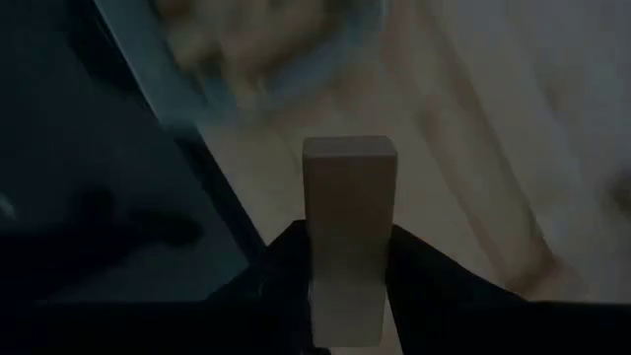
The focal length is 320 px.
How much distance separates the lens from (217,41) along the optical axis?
0.196 metres

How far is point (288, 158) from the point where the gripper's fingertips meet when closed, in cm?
14.8

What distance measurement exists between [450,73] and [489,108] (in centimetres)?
4.0

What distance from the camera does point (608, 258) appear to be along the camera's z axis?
24.4cm

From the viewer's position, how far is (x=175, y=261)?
0.864 ft

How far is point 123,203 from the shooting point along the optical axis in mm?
260

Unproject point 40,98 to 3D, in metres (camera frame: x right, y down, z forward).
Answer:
(-0.223, -0.065, 0.254)

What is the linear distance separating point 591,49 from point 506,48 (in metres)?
0.060

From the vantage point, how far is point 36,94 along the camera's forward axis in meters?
0.254

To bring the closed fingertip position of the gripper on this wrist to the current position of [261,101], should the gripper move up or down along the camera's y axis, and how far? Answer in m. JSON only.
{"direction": "up", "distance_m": 0.070}

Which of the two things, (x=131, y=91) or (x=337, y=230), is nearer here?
(x=337, y=230)

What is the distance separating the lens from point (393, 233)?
9.4cm

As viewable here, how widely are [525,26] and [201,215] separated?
0.283 m

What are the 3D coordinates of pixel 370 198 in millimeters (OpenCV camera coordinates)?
(15, 5, 90)

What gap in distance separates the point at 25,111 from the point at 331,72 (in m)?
0.249

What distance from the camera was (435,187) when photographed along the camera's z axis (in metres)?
0.246

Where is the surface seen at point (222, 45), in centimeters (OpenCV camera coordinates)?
(-5.9, -8.2, 19.7)

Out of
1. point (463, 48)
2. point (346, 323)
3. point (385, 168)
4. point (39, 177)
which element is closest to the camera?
point (385, 168)

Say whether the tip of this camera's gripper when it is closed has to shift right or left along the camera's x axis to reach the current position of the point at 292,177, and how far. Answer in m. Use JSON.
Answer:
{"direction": "left", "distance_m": 0.031}

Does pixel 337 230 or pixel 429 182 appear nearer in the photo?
pixel 337 230

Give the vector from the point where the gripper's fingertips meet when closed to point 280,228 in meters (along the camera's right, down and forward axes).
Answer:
(-0.041, 0.021, 0.147)

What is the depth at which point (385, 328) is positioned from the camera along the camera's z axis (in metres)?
0.261

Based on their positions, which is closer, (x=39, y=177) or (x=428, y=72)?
(x=428, y=72)

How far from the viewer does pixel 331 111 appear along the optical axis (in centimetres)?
24.3

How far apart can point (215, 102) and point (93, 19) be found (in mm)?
134

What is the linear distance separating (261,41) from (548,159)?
0.224 m

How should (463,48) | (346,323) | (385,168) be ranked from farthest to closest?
1. (463,48)
2. (346,323)
3. (385,168)
